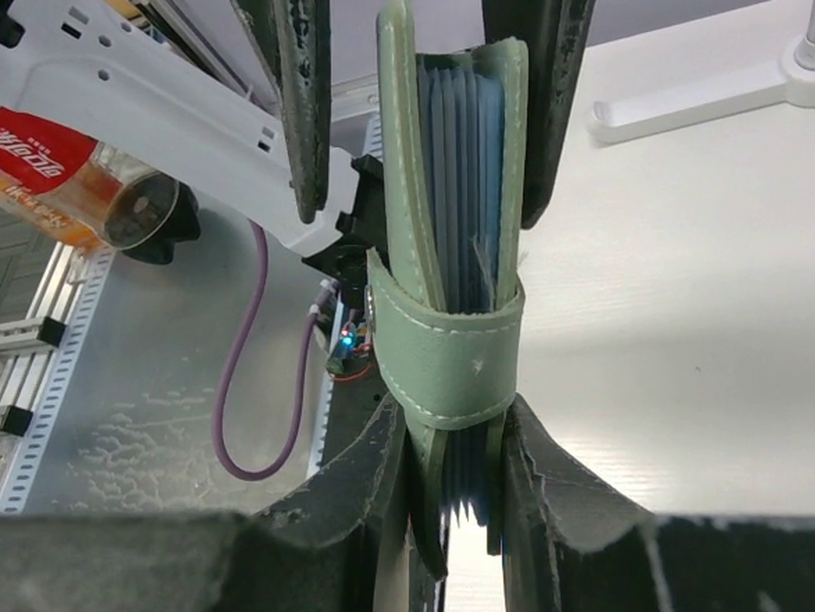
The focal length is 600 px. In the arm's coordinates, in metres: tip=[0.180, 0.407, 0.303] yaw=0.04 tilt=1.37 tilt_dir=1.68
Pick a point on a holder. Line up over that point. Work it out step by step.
Holder: pixel (442, 209)
Going straight down, the gripper lands at: (459, 403)
Error right in the image ≈ 0.019 m, ignoring height (the point only appears left of the landing spot because of the viewpoint)
Error up in the image ≈ 0.009 m
Image right, in the arm's axes = (cos(yaw), sin(yaw)) = (cos(0.04), sin(0.04)) = (0.999, 0.040)
Image up, in the arm's axes = (-sin(yaw), cos(yaw)) = (-0.040, 0.999)
Move = error right * image right + error up * image up = 0.019 * (0.999, 0.040) + 0.009 * (-0.040, 0.999) = (0.019, 0.010) m
New position = tip + move = (0.180, 0.407) + (0.019, 0.010) = (0.199, 0.417) m
Length of the move = sqrt(0.019^2 + 0.010^2) = 0.021 m
Lined up already (within 0.02 m)? 0.021 >= 0.02, so no
